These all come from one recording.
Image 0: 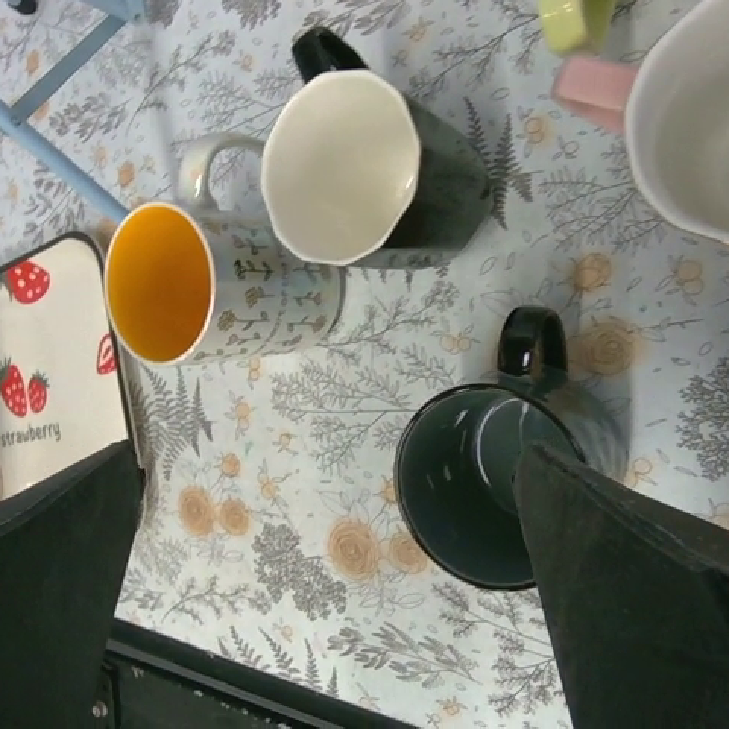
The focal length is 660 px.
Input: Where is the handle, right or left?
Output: right
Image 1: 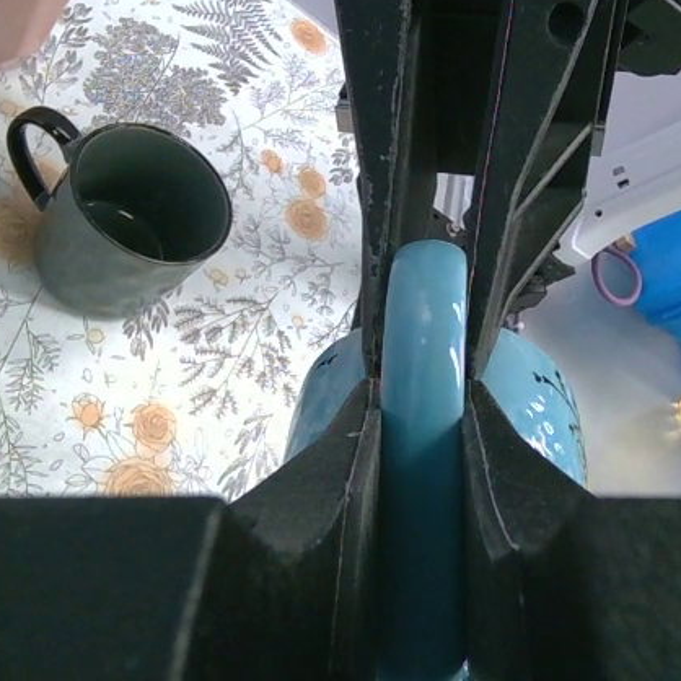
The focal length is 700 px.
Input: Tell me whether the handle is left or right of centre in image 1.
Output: left
